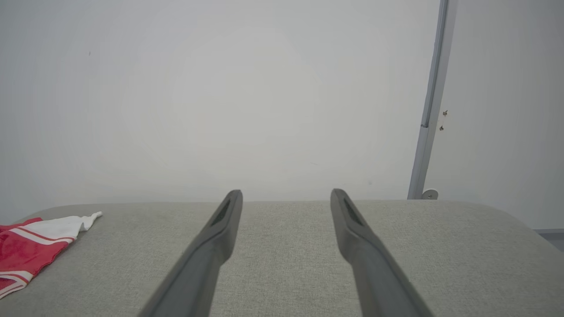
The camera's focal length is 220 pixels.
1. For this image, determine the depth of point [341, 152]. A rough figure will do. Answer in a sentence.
The camera is 548 millimeters from point [341, 152].
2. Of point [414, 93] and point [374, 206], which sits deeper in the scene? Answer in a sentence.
Point [414, 93] is further.
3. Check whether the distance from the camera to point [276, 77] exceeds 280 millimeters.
Yes
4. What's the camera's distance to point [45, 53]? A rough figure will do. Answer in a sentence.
It's about 504 millimeters away.
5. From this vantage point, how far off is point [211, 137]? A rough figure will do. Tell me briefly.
Approximately 554 millimeters.
